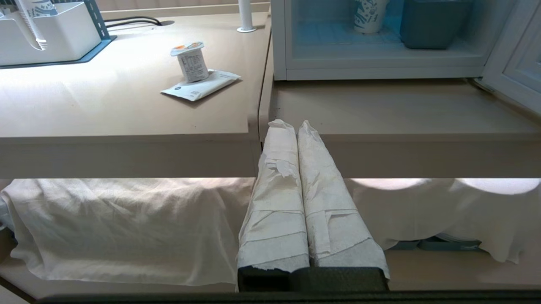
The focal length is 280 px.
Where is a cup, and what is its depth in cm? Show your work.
Location: (369, 16)
Edge pixels: (353, 16), (384, 16)
Size in pixels = 384 - 353 = 31 px
Actual size ~ 5.6 cm
Distance = focal length * actual size / size in pixels = 280 * 5.6 / 31 = 50.6 cm
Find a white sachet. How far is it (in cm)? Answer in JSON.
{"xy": [192, 91], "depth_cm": 49.0}
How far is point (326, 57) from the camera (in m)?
0.470
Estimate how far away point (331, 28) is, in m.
0.568
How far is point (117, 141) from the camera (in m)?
0.425
